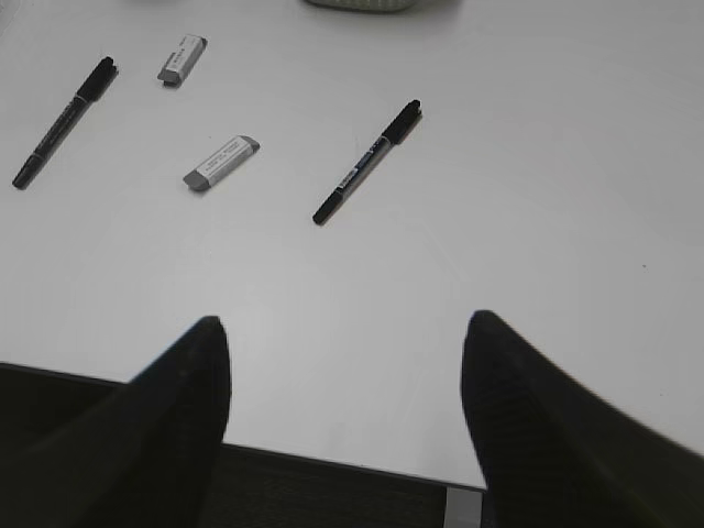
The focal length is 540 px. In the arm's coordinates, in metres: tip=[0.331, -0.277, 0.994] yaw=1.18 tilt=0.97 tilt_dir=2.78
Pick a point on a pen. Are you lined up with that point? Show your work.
Pen: at (369, 162)
Going straight down, the gripper lands at: (360, 485)
Error right in the picture ≈ 0.013 m
Error up in the picture ≈ 0.224 m
Picture right, in the arm's axes = (cos(yaw), sin(yaw)) = (cos(1.18), sin(1.18)) = (0.381, 0.925)
Picture up, in the arm's axes = (-sin(yaw), cos(yaw)) = (-0.925, 0.381)
Move = error right × picture right + error up × picture up = 0.013 × (0.381, 0.925) + 0.224 × (-0.925, 0.381) = (-0.202, 0.097) m
Goal = tip + move = (0.331, -0.277) + (-0.202, 0.097) = (0.129, -0.180) m
Distance to move = √((-0.202)² + 0.097²) = 0.224 m
Lined up (within 0.02 m)? 0.224 ≥ 0.02, so no
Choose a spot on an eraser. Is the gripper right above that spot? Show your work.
Eraser: at (221, 162)
Going straight down, the gripper lands at: (360, 485)
Error right in the picture ≈ -0.098 m
Error up in the picture ≈ 0.225 m
Picture right, in the arm's axes = (cos(yaw), sin(yaw)) = (cos(1.18), sin(1.18)) = (0.381, 0.925)
Picture up, in the arm's axes = (-sin(yaw), cos(yaw)) = (-0.925, 0.381)
Move = error right × picture right + error up × picture up = -0.098 × (0.381, 0.925) + 0.225 × (-0.925, 0.381) = (-0.245, -0.005) m
Goal = tip + move = (0.331, -0.277) + (-0.245, -0.005) = (0.086, -0.282) m
Distance to move = √((-0.245)² + (-0.005)²) = 0.245 m
Lined up (within 0.02 m)? 0.245 ≥ 0.02, so no
